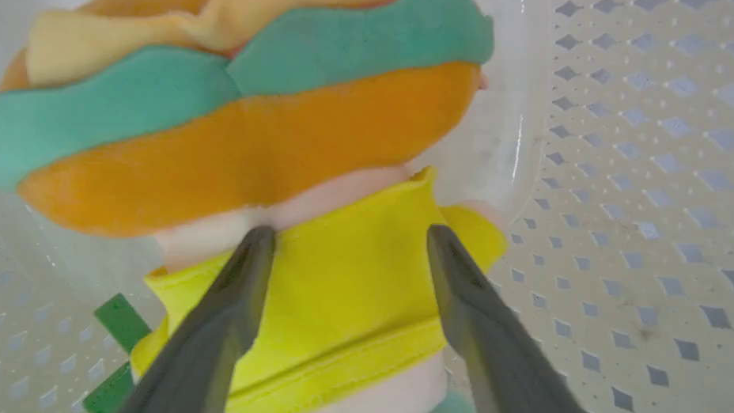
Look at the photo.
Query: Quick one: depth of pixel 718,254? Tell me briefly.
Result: Close to 12.1 cm.
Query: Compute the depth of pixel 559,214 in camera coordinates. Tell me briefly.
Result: Around 18.3 cm.
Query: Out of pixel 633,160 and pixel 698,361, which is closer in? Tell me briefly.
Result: Pixel 698,361 is closer to the camera.
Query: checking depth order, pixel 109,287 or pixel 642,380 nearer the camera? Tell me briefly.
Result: Looks like pixel 642,380.
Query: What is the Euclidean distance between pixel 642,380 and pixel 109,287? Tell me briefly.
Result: Around 22.5 cm, point to point.
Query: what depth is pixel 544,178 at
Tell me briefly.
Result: That's 19.0 cm.
